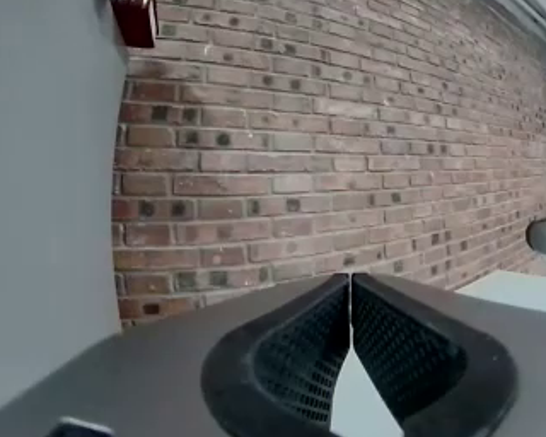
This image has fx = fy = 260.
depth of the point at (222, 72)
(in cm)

~64.1cm

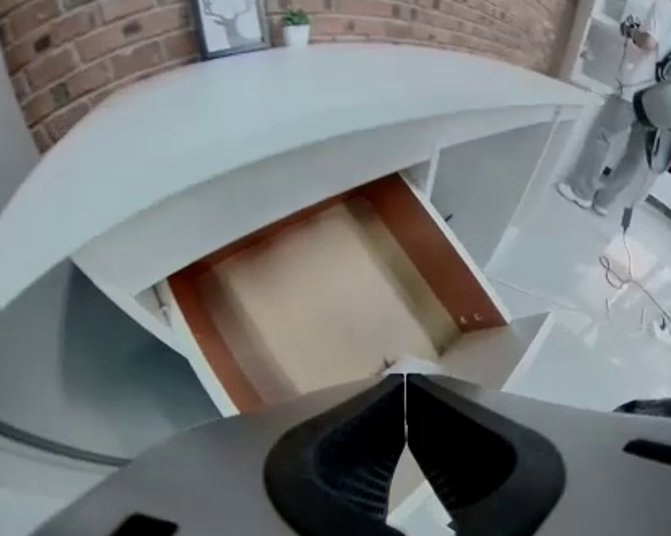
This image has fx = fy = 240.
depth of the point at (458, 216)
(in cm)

~87.0cm

